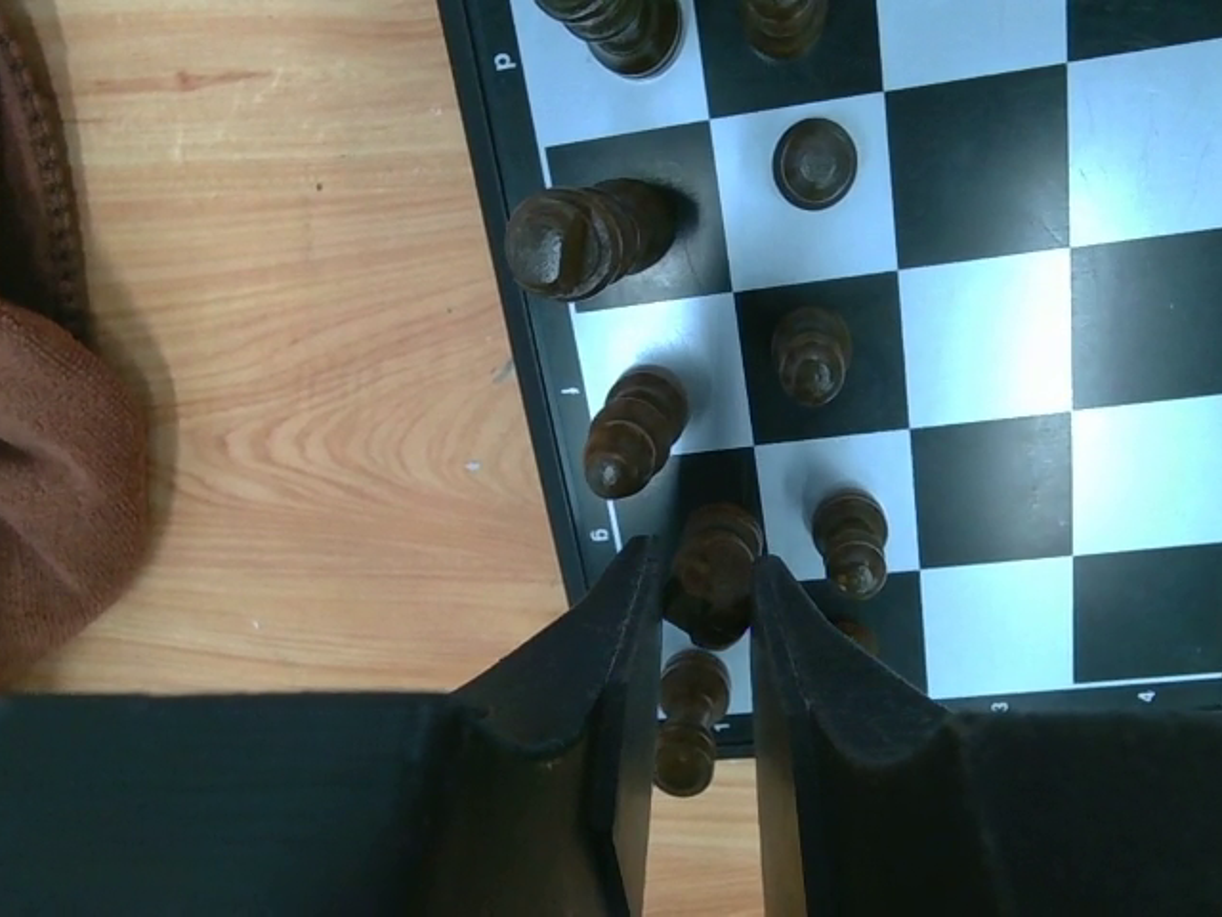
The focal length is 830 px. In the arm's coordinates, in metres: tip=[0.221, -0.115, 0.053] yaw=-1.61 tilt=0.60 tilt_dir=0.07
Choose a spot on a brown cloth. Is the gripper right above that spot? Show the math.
Brown cloth: at (14, 415)
Going straight down, the gripper lands at: (710, 559)
Gap right in the picture ≈ -0.153 m
Gap up in the picture ≈ 0.019 m
Picture right, in the arm's axes = (cos(yaw), sin(yaw)) = (cos(-1.61), sin(-1.61)) = (-0.039, -0.999)
Picture up, in the arm's axes = (-sin(yaw), cos(yaw)) = (0.999, -0.039)
Move = gap right * picture right + gap up * picture up = -0.153 * (-0.039, -0.999) + 0.019 * (0.999, -0.039) = (0.025, 0.152) m
Target = tip + move = (0.221, -0.115) + (0.025, 0.152) = (0.246, 0.037) m
Length of the move = sqrt(0.025^2 + 0.152^2) = 0.154 m
Lined up (within 0.02 m)? 0.154 >= 0.02, so no
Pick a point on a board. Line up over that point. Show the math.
Board: at (1154, 256)
Going straight down, the gripper lands at: (710, 559)
Gap right in the picture ≈ 0.080 m
Gap up in the picture ≈ 0.055 m
Picture right, in the arm's axes = (cos(yaw), sin(yaw)) = (cos(-1.61), sin(-1.61)) = (-0.039, -0.999)
Picture up, in the arm's axes = (-sin(yaw), cos(yaw)) = (0.999, -0.039)
Move = gap right * picture right + gap up * picture up = 0.080 * (-0.039, -0.999) + 0.055 * (0.999, -0.039) = (0.052, -0.082) m
Target = tip + move = (0.221, -0.115) + (0.052, -0.082) = (0.273, -0.197) m
Length of the move = sqrt(0.052^2 + (-0.082)^2) = 0.097 m
Lined up before the move (within 0.02 m)? 0.097 >= 0.02, so no
